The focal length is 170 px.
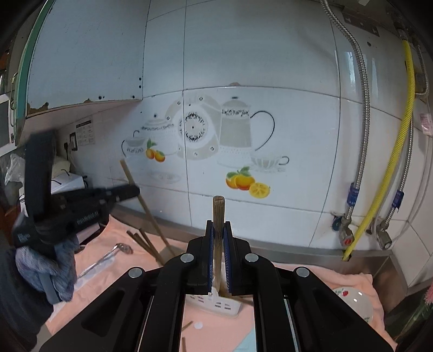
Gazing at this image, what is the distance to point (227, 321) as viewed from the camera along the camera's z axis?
0.29 m

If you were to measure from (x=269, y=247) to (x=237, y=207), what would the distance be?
133 millimetres

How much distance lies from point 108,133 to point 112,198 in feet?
1.32

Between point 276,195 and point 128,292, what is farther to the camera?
point 276,195

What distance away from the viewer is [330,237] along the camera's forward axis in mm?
332

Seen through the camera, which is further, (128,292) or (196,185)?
(196,185)

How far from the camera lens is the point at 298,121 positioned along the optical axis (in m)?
0.27

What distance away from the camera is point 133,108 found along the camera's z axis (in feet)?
1.25

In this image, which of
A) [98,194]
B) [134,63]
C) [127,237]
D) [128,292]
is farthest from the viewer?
[127,237]

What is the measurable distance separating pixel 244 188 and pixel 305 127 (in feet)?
0.60

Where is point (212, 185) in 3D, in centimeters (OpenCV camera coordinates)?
(-0.8, 0.4, 39.0)

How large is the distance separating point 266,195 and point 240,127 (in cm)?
15.4

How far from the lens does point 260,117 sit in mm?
295

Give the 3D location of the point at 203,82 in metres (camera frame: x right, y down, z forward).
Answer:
(-0.027, -0.211, 0.302)

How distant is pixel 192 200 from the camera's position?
16.87 inches

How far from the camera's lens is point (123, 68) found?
271mm

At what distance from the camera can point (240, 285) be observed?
0.206 ft
